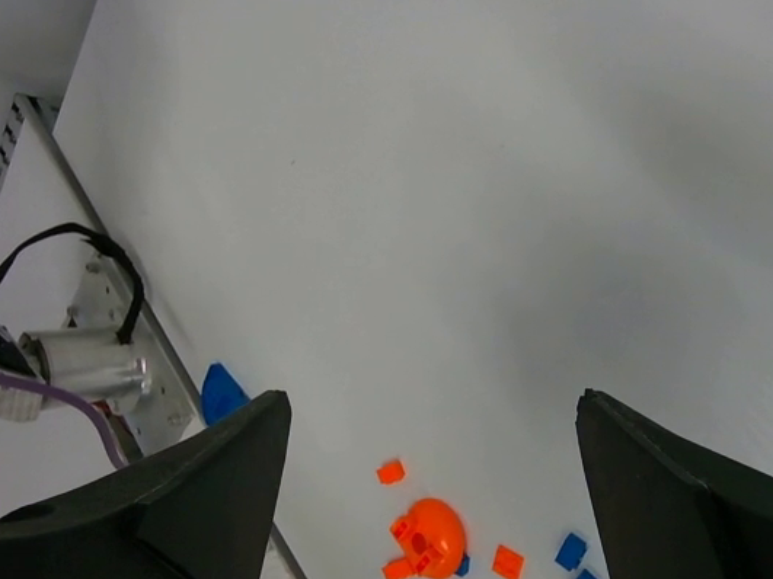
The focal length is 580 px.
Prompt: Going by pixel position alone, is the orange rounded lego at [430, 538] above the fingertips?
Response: No.

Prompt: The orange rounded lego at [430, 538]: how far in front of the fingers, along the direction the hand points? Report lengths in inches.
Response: About 1.6 in.

